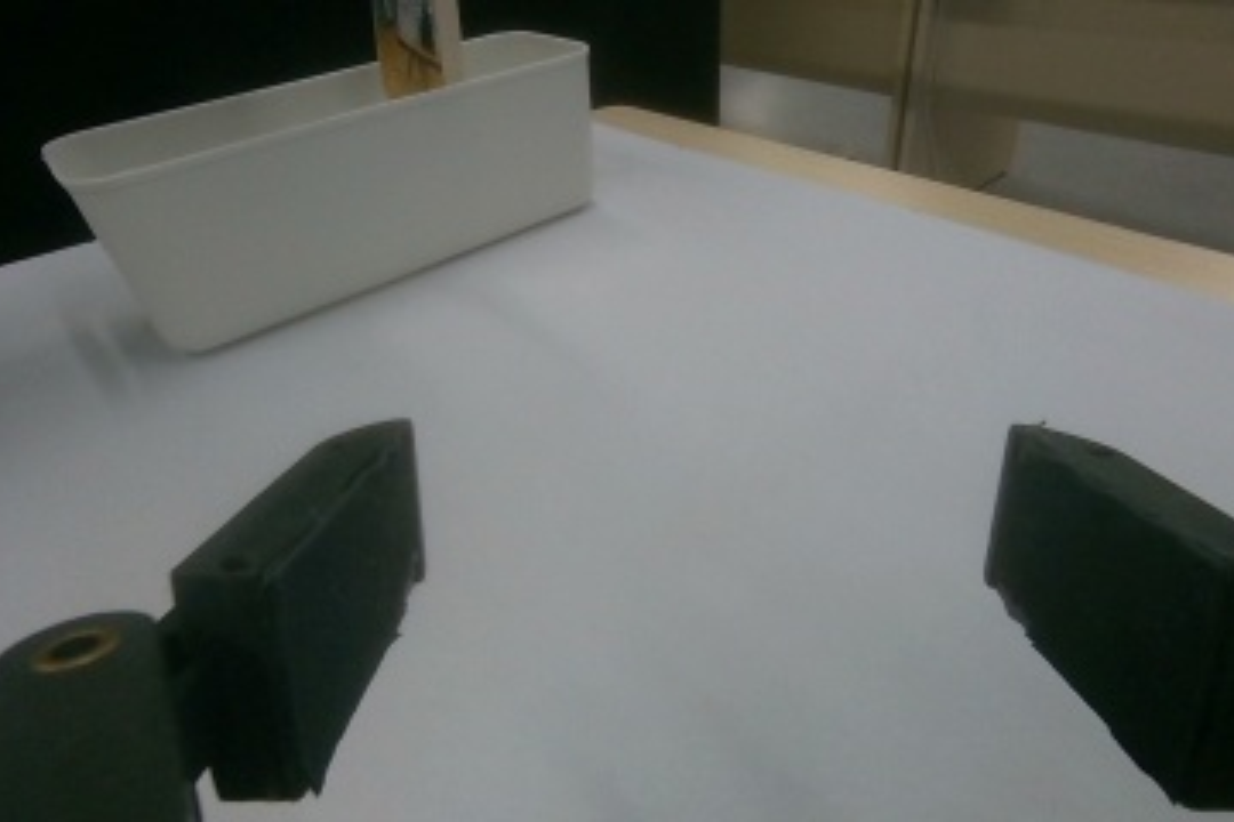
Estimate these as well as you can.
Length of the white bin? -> 0.254 meters
